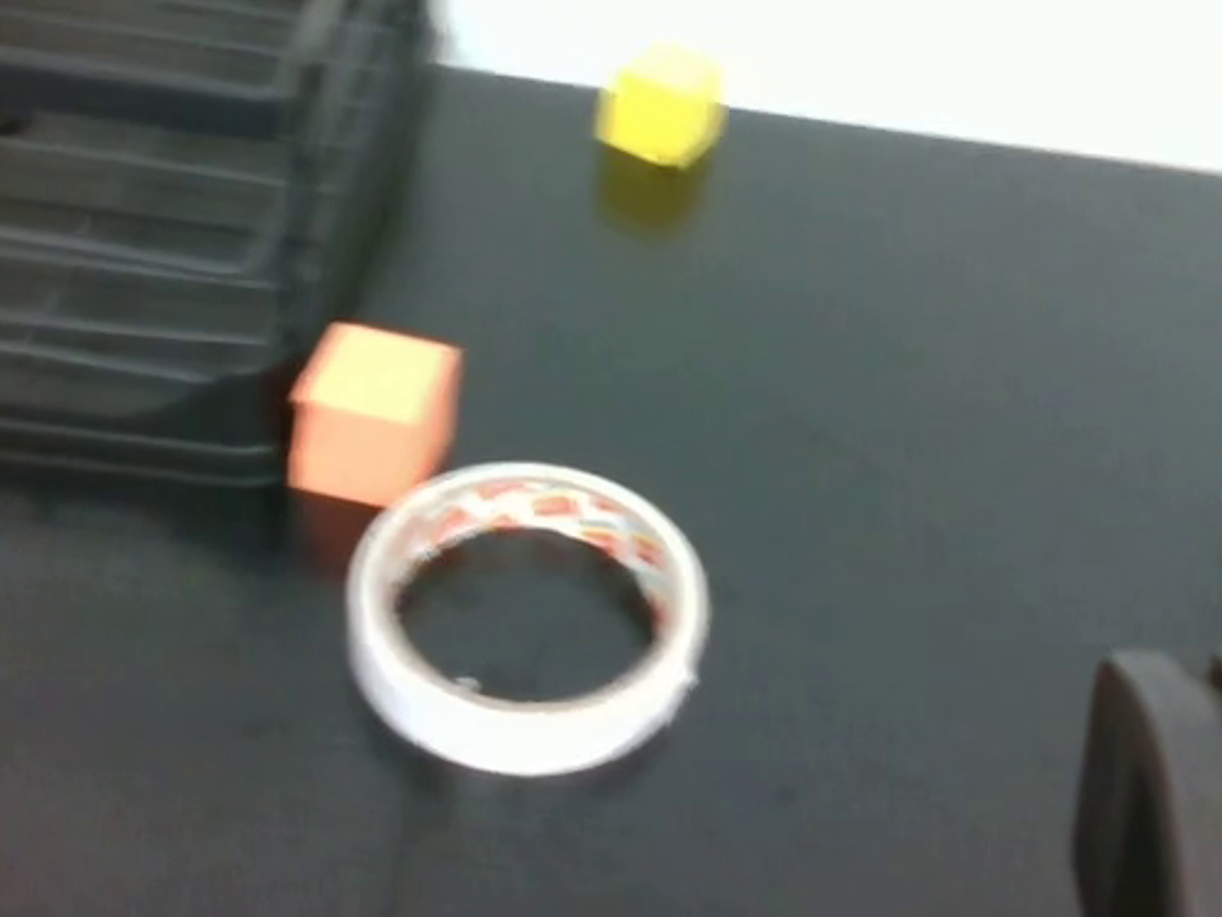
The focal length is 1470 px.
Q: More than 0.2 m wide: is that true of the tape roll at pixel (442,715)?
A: no
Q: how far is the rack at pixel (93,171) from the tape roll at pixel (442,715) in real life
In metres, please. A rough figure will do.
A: around 0.27 m
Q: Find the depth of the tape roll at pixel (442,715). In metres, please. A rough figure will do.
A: around 0.37 m
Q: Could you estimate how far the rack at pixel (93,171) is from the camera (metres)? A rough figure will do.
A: around 0.54 m
